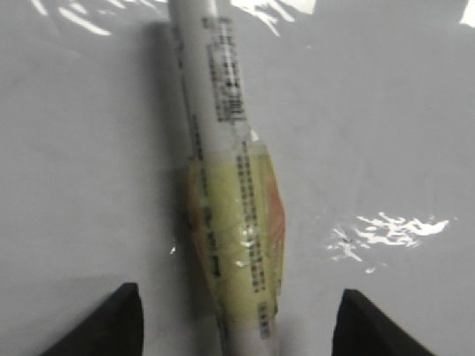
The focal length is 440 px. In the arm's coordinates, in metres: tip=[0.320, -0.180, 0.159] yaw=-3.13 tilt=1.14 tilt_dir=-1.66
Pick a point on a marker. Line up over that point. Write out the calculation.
Marker: pixel (232, 230)
Spot straight below the gripper: (239, 319)
Error right in the picture ~ -0.009 m
Error up in the picture ~ 0.008 m
Picture right, in the arm's axes = (cos(yaw), sin(yaw)) = (cos(-3.13), sin(-3.13)) = (-1.000, -0.012)
Picture up, in the arm's axes = (-sin(yaw), cos(yaw)) = (0.012, -1.000)
Move = error right * picture right + error up * picture up = -0.009 * (-1.000, -0.012) + 0.008 * (0.012, -1.000) = (0.009, -0.008) m
Target = tip + move = (0.320, -0.180) + (0.009, -0.008) = (0.329, -0.188) m
Distance to move = sqrt(0.009**2 + (-0.008)**2) = 0.012 m
Lined up to begin with (within 0.02 m)? 0.012 < 0.02, so yes
